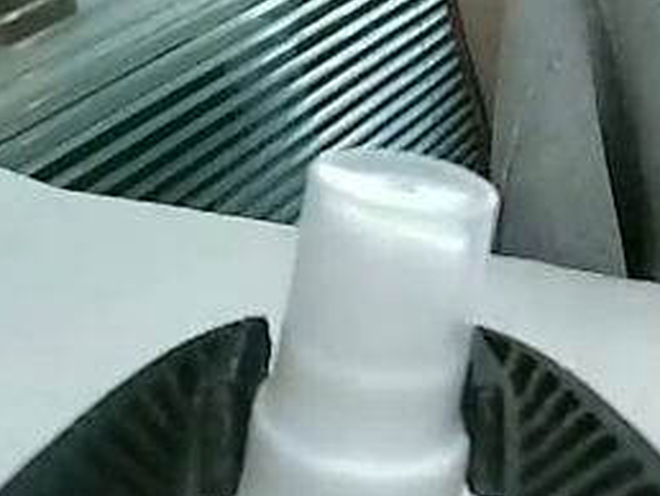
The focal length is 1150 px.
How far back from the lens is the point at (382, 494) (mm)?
126 millimeters.
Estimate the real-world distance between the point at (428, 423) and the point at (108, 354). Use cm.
44.3 centimeters.
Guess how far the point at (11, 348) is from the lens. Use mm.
573 millimeters.
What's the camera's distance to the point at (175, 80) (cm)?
97.5 centimeters.
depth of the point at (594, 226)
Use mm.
564 millimeters.
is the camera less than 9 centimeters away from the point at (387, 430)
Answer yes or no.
No.
